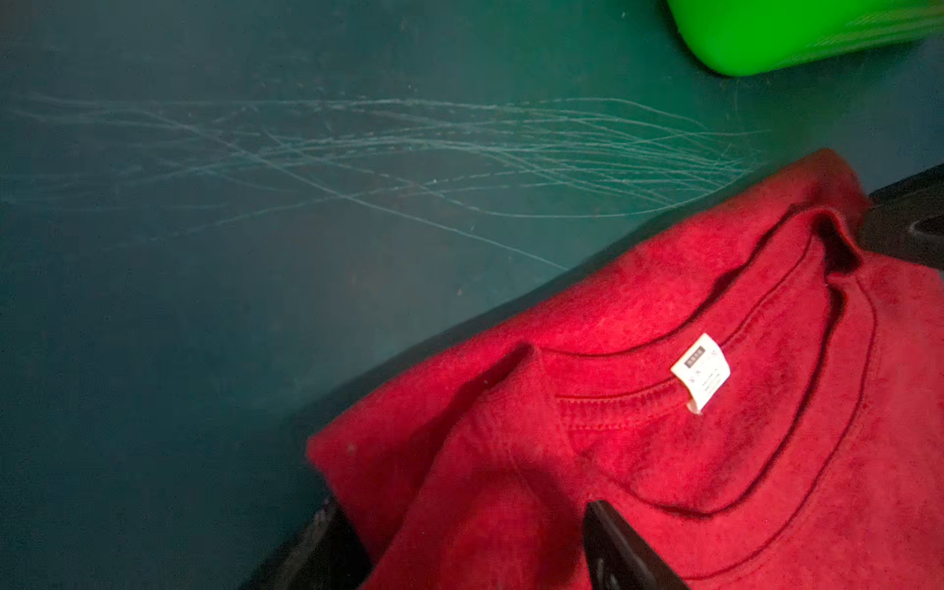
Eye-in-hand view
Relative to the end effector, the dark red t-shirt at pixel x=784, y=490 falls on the right.
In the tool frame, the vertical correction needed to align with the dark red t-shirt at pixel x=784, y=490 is 3.2 cm down.
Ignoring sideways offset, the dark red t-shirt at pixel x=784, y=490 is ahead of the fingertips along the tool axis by 2.5 cm.
